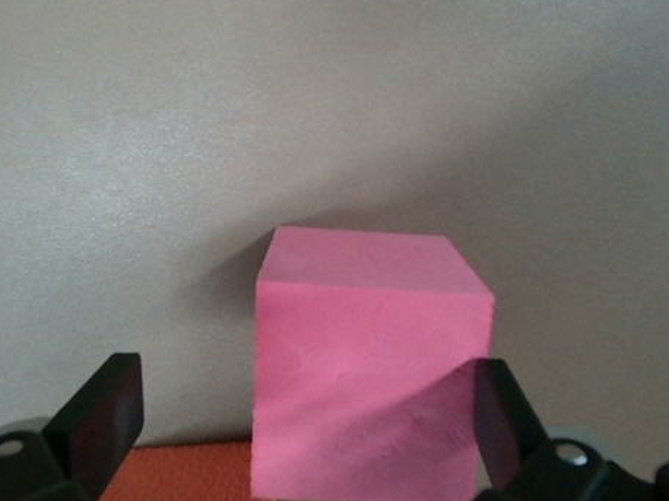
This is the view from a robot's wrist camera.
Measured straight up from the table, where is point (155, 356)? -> 0 mm.
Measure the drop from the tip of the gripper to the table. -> 41 mm.
